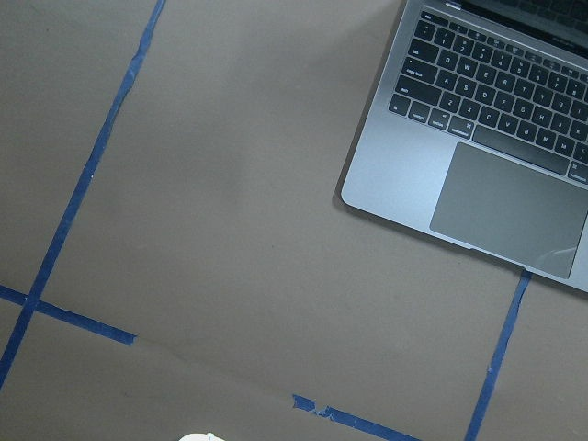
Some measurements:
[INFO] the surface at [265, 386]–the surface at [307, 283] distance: 9.5 cm
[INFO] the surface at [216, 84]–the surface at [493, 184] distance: 26.8 cm
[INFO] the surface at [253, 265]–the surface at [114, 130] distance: 17.0 cm
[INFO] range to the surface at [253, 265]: 37.4 cm
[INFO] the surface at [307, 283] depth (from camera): 37.6 cm
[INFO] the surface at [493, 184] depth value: 39.2 cm
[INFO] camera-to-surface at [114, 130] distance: 37.4 cm
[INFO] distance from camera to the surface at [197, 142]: 37.8 cm
